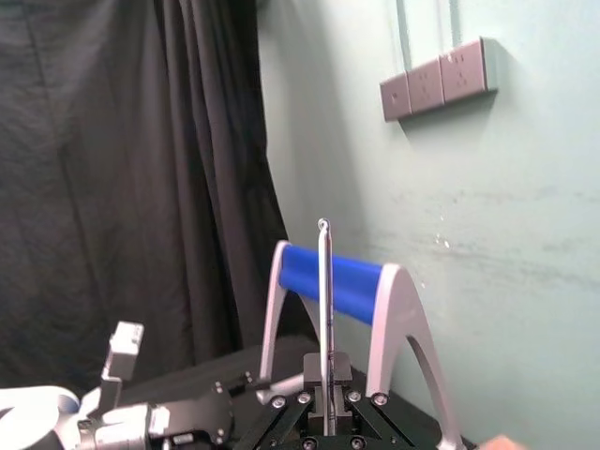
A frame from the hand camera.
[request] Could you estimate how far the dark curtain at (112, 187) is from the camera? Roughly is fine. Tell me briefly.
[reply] From the viewpoint of this photo, the dark curtain at (112, 187) is 120 centimeters away.
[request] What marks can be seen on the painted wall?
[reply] Faint scuffs and small chipped spots
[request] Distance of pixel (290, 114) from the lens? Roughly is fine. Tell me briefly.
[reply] The camera sees pixel (290, 114) at a depth of 132 centimeters.
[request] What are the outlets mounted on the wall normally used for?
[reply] Plugging in electrical devices
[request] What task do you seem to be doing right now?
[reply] You seem to be holding a thin metal rod upright in your gripper.
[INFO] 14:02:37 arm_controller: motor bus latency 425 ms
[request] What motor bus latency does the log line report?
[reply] 425 ms
